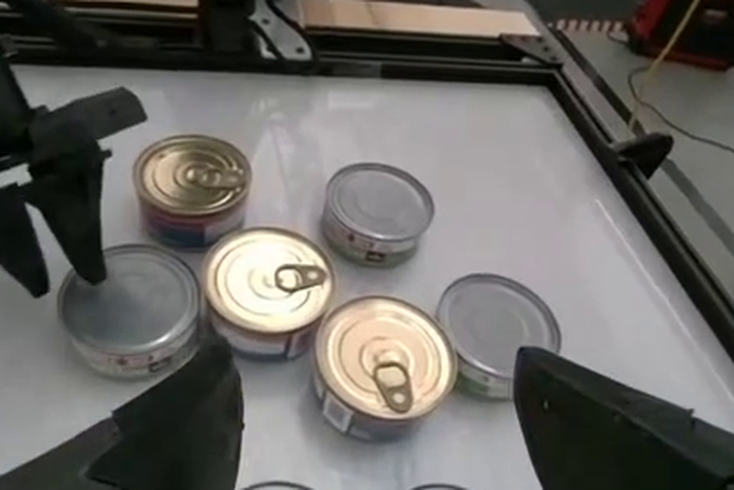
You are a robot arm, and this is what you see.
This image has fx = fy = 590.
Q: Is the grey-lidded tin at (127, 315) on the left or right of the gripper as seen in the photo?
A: Left
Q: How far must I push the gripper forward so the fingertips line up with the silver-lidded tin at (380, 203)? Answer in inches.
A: Approximately 13.5 in
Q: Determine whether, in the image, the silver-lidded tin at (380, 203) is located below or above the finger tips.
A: Above
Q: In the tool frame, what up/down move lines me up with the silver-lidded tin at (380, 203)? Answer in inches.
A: Down by 2.2 in
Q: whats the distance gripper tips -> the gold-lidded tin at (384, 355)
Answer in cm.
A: Approximately 24.6 cm
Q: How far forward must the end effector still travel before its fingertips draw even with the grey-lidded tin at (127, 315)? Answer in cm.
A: Approximately 22.3 cm
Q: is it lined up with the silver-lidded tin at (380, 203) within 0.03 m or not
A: No
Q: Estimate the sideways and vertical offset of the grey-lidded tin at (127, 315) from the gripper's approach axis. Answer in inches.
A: Left by 5.2 in, down by 3.7 in
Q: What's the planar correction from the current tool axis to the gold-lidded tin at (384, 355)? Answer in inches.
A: Right by 0.9 in, down by 4.6 in
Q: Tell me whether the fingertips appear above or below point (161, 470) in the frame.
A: Above
